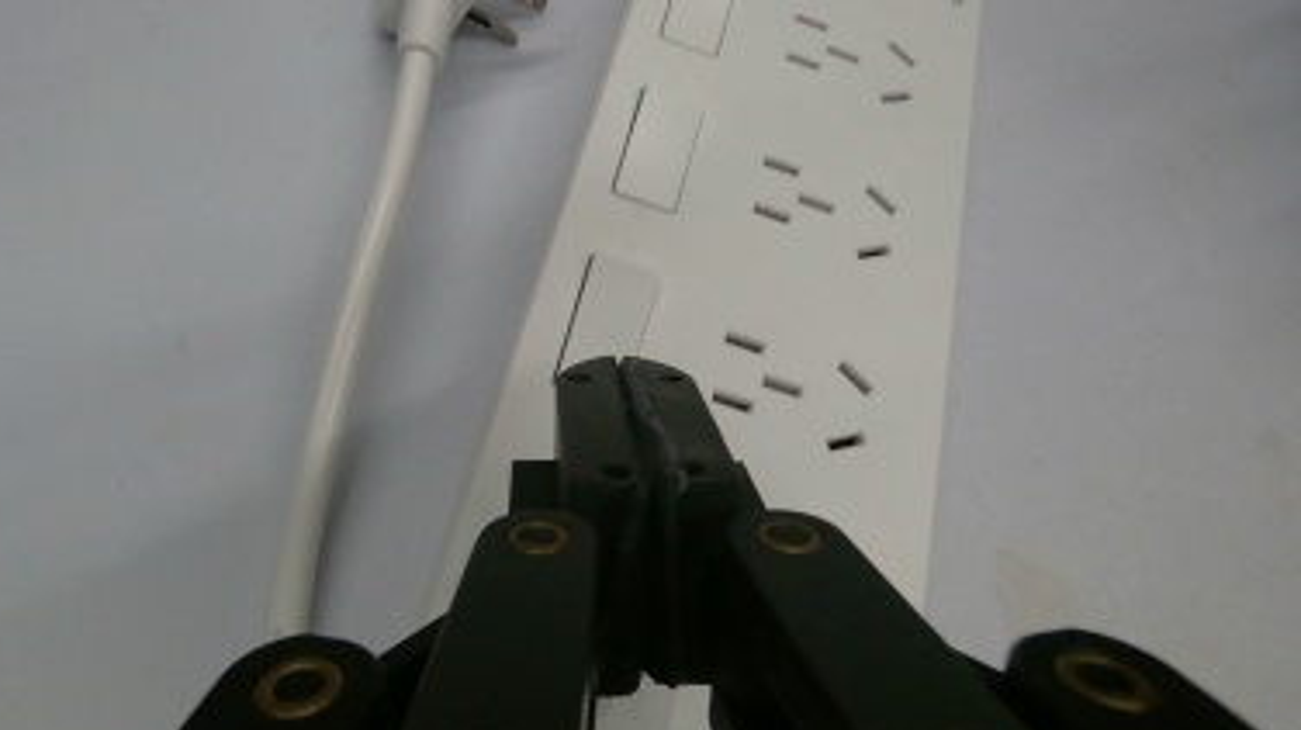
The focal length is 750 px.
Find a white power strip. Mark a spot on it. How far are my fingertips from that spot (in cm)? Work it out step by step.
Where the fingertips would meet: pixel (634, 429), depth ≈ 11.2 cm
White power strip: pixel (752, 257), depth ≈ 15.2 cm
Ahead = object depth − fingertip depth = 15.2 − 11.2 = 4.0 cm
Right of the fingertips ≈ 2.8 cm
Down from the fingertips ≈ -3.4 cm
Straight-line distance = √(ahead² + right² + down²) = √(4.0² + 2.8² + (-3.4)²) = 5.9 cm
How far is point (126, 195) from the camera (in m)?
0.162
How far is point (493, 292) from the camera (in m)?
0.168
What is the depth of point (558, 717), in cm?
5.4
